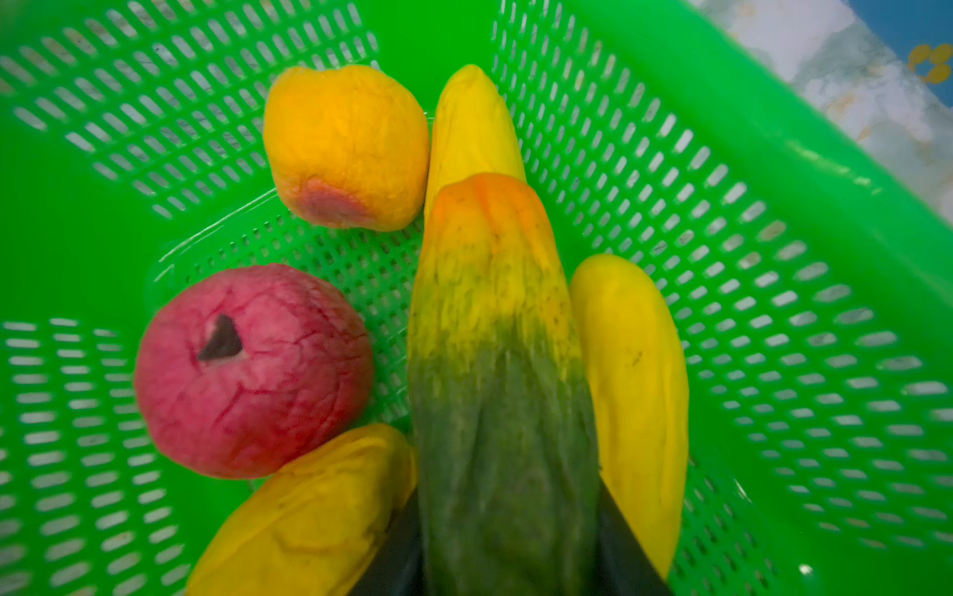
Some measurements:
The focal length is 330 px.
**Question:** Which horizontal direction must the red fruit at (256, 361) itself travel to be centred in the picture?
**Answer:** Right

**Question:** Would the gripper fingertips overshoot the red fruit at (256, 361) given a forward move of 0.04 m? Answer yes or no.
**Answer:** Yes

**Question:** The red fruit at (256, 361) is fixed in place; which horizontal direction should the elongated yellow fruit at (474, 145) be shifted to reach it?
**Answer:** Left

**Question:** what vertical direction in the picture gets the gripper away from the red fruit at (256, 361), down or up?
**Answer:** Down

